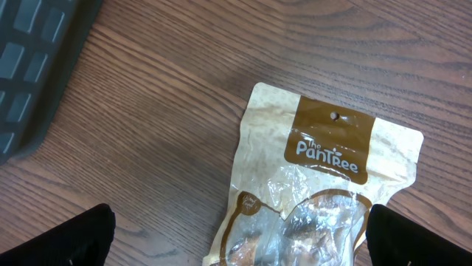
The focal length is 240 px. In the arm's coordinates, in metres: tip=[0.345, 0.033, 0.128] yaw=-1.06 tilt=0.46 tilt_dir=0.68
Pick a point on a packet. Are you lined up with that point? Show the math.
Packet: at (327, 159)
Going straight down, the gripper lands at: (246, 171)
Offset right in the picture ≈ 0.066 m
Offset up in the picture ≈ 0.012 m
Picture right, in the arm's axes = (cos(yaw), sin(yaw)) = (cos(-1.06), sin(-1.06)) = (0.489, -0.872)
Picture up, in the arm's axes = (-sin(yaw), cos(yaw)) = (0.872, 0.489)
Move = offset right × picture right + offset up × picture up = 0.066 × (0.489, -0.872) + 0.012 × (0.872, 0.489) = (0.043, -0.052) m
New position = tip + move = (0.345, 0.033) + (0.043, -0.052) = (0.388, -0.019) m
Length of the move = √(0.043² + (-0.052)²) = 0.067 m
Lined up (within 0.02 m)? 0.067 ≥ 0.02, so no
